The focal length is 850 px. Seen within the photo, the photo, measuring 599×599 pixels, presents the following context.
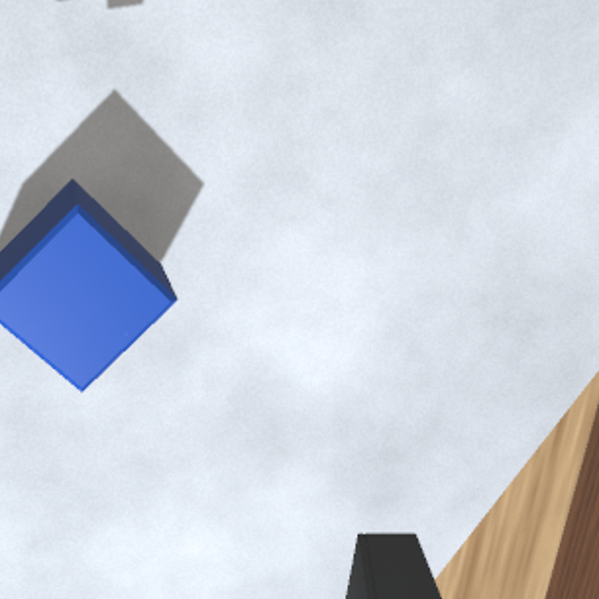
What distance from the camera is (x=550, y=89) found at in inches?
10.24

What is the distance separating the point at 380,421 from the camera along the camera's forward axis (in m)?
0.28

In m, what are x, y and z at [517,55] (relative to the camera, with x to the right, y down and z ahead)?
(0.061, -0.068, 0.254)

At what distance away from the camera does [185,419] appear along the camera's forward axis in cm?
26.1

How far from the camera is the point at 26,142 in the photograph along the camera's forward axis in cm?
22.2

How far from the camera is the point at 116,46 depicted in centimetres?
22.2

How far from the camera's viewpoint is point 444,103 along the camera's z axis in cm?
25.2

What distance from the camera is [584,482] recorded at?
122.5cm

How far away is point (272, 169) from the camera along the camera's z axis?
244 mm

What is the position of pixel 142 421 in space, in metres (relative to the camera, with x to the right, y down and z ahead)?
(-0.048, 0.038, 0.257)
